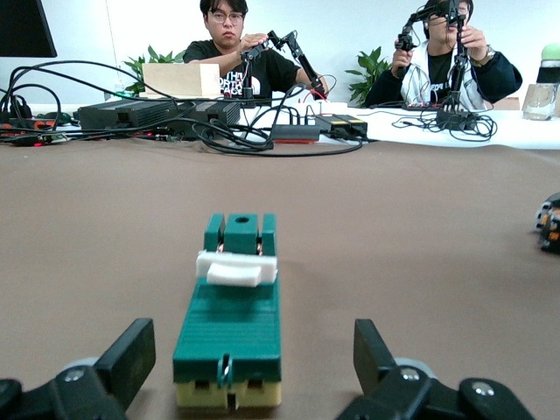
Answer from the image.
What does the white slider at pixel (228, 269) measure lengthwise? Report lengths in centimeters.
approximately 4.0 cm
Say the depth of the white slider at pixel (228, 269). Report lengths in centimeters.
approximately 15.8 cm
